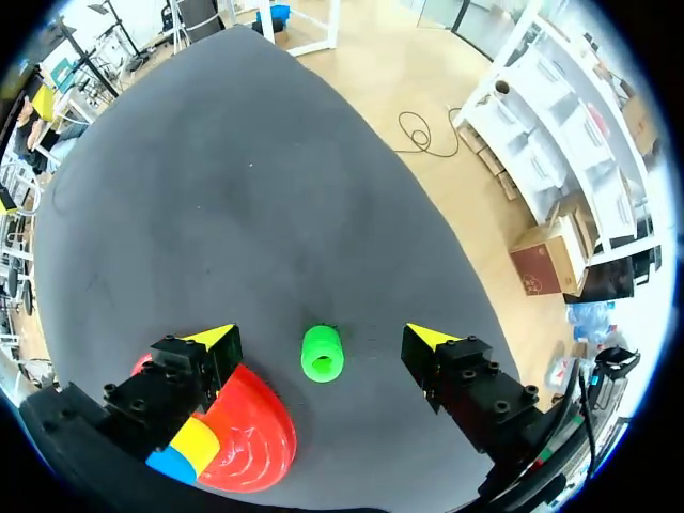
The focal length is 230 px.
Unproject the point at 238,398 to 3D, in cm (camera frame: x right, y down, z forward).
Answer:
(-6.6, 10.9, 12.9)

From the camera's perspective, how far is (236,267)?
0.17 metres

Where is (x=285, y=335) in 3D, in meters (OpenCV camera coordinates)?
(-0.033, 0.065, 0.161)

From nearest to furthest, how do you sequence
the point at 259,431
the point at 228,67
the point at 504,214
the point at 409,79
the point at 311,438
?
the point at 259,431
the point at 311,438
the point at 228,67
the point at 504,214
the point at 409,79

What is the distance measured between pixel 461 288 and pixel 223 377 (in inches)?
7.27

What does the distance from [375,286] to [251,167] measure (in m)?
0.15

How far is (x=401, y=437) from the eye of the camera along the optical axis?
0.14 meters

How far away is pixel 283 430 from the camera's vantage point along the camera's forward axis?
136 millimetres

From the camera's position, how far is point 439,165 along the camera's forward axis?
102.6cm

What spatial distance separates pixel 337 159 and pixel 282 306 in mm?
130

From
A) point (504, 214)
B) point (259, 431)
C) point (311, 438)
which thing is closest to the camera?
point (259, 431)

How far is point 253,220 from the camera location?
17.6 centimetres

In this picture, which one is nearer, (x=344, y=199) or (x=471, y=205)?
(x=344, y=199)

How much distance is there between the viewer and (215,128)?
19.2 cm

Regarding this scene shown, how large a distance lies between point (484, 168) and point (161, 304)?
1.47 m

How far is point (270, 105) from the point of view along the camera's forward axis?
0.650 ft

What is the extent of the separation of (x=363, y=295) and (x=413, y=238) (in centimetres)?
6.1

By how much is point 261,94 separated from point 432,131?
46.80 inches

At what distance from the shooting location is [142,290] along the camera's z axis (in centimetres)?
16.1

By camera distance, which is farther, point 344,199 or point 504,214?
point 504,214

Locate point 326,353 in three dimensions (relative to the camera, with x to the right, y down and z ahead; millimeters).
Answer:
(-2, 57, 115)

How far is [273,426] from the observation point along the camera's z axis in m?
0.13
